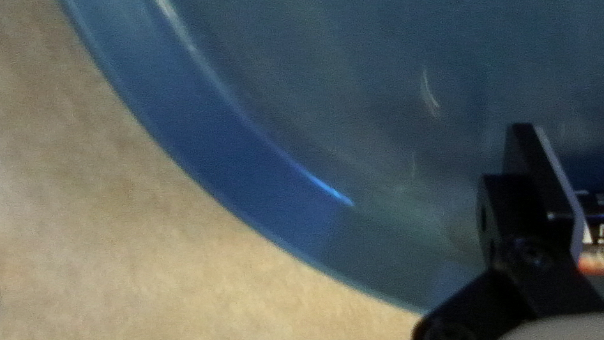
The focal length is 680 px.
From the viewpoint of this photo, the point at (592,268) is 16.0 cm away.
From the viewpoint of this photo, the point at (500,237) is 12.2 cm away.
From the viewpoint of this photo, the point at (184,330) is 22.7 cm away.
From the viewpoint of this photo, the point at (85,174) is 19.8 cm away.
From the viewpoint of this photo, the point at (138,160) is 19.2 cm away.
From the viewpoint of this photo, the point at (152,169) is 19.3 cm away.
